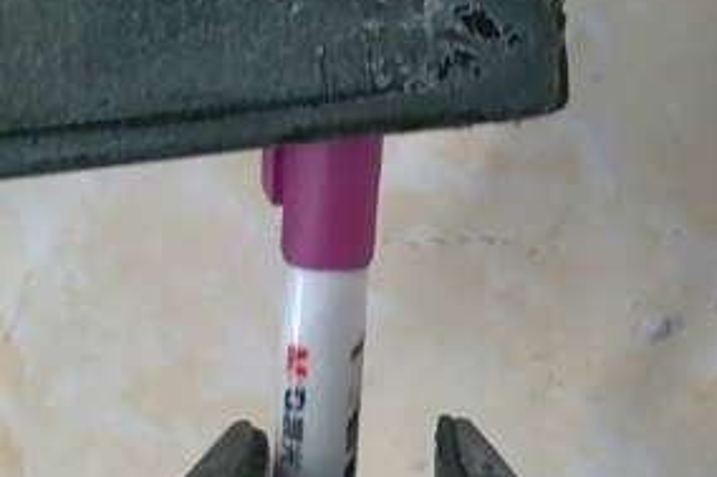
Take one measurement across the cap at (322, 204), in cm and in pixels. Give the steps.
True span ≈ 1.1 cm
Edge pixels: (278, 204), (377, 204)
Span in pixels = 377 − 278 = 99 px
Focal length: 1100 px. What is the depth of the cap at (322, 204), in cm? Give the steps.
Distance from the camera = focal length × true span ÷ span in pixels = 1100 × 1.1 ÷ 99 = 12.2 cm
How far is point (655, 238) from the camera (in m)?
0.229
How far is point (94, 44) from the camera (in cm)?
11.0
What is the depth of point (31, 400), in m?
0.304
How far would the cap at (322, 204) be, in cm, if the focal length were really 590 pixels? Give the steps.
Distance from the camera = focal length × true span ÷ span in pixels = 590 × 1.1 ÷ 99 = 6.6 cm
